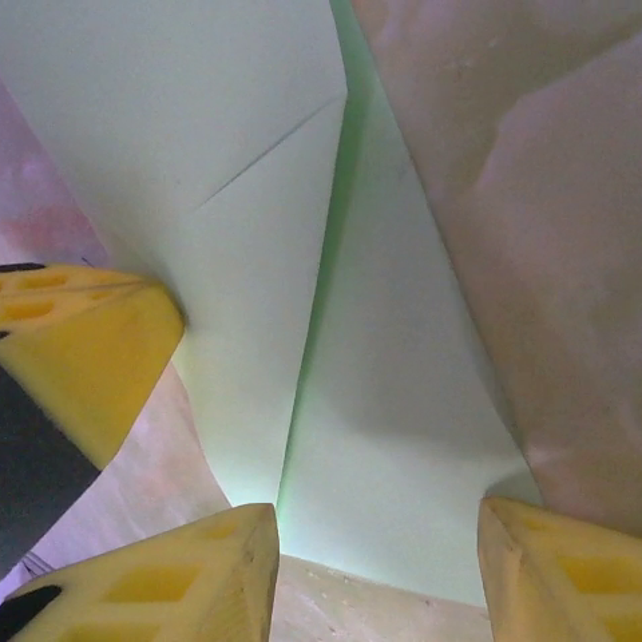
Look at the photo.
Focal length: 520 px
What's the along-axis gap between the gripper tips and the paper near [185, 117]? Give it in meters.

Roughly 0.038 meters ahead of the tips.

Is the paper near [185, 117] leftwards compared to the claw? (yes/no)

yes

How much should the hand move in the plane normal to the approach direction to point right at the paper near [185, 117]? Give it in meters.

Move the gripper 0.037 meters to the left and 0.066 meters up.

